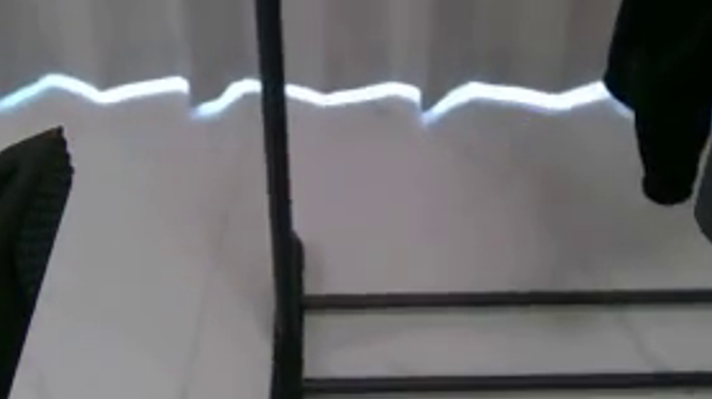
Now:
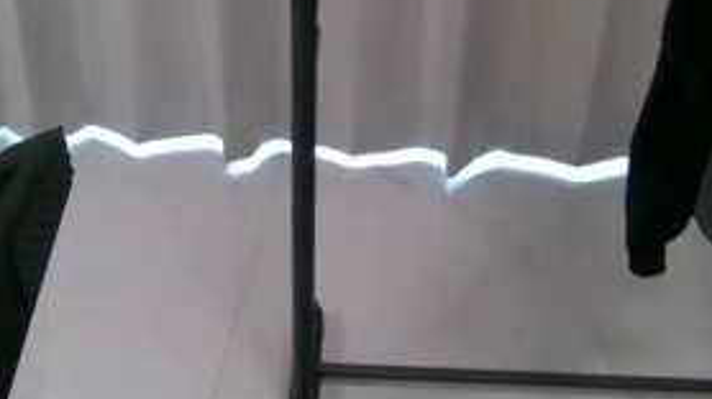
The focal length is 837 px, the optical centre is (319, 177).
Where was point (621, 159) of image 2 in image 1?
[596, 84]
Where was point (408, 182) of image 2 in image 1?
[384, 113]
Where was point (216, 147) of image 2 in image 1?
[182, 89]
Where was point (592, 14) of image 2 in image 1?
out of view
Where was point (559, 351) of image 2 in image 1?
[540, 272]
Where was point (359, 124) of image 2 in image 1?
[329, 62]
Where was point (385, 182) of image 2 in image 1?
[359, 116]
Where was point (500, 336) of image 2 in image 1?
[481, 260]
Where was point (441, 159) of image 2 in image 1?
[415, 93]
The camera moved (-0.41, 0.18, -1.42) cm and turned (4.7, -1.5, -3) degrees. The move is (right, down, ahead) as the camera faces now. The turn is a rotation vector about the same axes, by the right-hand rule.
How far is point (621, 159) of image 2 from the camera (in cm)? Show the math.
Same point in image 1: (596, 84)
Lens distortion: small
Corrected for the turn = (596, 84) rotated by (-4.7, 1.5, 3) degrees = (622, 168)
Parallax in y = 168 - 159 = 9 px, too small to triangulate
Depth by eye ≈ 153.2 cm
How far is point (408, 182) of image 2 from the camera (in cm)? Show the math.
Same point in image 1: (384, 113)
Lens distortion: small
Corrected for the turn = (384, 113) rotated by (-4.7, 1.5, 3) degrees = (407, 186)
Parallax in y = 186 - 182 = 4 px, too small to triangulate
Depth by eye ≈ 149.7 cm
